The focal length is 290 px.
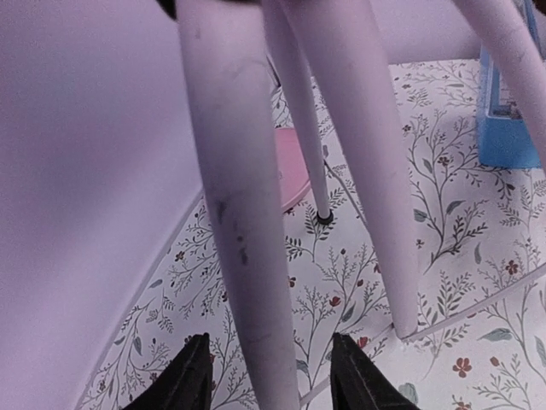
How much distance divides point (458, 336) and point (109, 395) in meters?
0.427

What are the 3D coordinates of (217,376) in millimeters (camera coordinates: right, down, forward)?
(-57, 188, 271)

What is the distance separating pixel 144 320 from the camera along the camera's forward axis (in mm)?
368

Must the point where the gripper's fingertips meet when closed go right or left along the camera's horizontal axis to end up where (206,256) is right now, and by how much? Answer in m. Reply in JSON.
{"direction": "left", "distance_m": 0.090}

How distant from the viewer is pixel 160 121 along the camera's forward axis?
0.466 metres

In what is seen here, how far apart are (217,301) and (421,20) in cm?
62.8

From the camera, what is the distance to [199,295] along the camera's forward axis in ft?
1.174

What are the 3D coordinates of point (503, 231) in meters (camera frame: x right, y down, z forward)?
(0.237, 0.031, 0.229)

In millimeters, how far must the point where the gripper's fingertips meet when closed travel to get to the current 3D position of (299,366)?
186

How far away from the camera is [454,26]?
432 millimetres

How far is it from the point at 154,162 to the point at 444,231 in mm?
436

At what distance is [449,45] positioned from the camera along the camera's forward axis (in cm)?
46.7

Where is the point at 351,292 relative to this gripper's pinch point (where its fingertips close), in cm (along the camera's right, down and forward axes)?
(8.1, 3.9, 17.9)

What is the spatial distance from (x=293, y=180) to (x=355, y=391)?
364mm

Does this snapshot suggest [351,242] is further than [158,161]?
No

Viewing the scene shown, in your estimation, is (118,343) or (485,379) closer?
(485,379)

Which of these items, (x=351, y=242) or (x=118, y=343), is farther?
(x=118, y=343)

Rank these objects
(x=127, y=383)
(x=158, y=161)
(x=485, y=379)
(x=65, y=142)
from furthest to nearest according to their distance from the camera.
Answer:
(x=158, y=161) → (x=65, y=142) → (x=127, y=383) → (x=485, y=379)

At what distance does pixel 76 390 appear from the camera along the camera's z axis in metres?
0.323

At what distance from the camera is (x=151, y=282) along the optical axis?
16.38 inches

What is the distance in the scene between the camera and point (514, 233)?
0.221m

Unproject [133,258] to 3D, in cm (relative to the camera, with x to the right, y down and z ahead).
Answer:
(-22.3, 9.3, 43.3)

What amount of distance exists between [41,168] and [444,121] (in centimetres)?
57.2

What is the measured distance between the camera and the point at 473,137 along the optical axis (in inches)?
12.56

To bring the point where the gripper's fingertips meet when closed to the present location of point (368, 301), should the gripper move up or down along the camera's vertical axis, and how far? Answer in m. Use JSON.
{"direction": "down", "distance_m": 0.045}

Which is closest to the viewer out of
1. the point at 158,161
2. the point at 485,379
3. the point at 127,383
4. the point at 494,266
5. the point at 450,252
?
the point at 485,379

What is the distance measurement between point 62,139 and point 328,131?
1.355 ft
